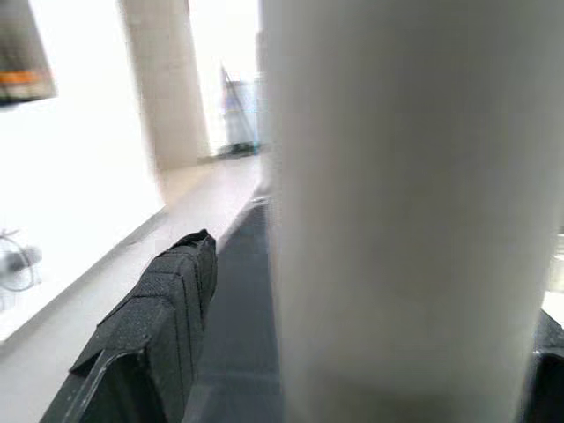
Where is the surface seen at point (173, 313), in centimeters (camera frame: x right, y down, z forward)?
(-2.1, 2.1, 7.0)

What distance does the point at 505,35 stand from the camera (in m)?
0.042

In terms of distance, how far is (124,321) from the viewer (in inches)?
2.60

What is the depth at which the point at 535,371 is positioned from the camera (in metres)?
0.062

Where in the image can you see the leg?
(397, 220)

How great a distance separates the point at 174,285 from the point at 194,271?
0.41 inches

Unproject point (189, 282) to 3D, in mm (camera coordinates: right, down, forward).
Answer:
(-20, 17, 81)

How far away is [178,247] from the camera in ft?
0.305

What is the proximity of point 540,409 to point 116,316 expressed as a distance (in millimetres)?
79

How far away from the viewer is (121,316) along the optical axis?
6.7 cm

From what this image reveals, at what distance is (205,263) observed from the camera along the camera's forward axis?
9.4 centimetres

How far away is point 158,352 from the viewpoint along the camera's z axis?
6.3 cm

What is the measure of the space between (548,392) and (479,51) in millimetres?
59

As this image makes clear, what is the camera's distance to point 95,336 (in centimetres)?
6.4

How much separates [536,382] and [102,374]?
0.075m
